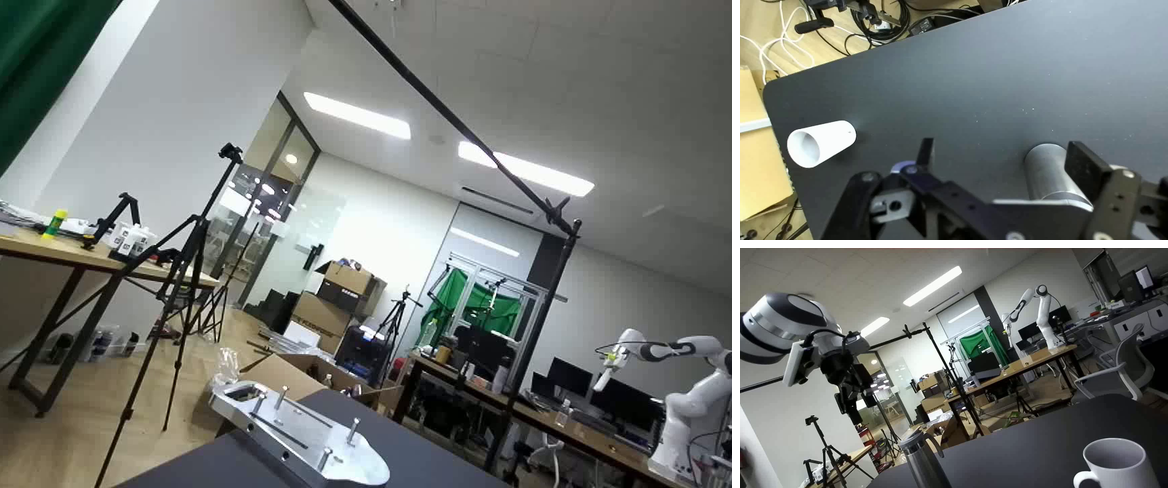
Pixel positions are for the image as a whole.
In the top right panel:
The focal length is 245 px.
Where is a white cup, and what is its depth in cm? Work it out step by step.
Pixel: (821, 143)
Edge pixels: (818, 125), (825, 160)
Size in the image = sqrt((825 - 818)^2 + (160 - 125)^2) = 36 px
True size ≈ 8.1 cm
Distance from the camera = focal length * true size / size in the image = 245 * 8.1 / 36 = 55.1 cm
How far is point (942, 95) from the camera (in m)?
0.540
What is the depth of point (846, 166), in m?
0.640
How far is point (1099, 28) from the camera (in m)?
0.445
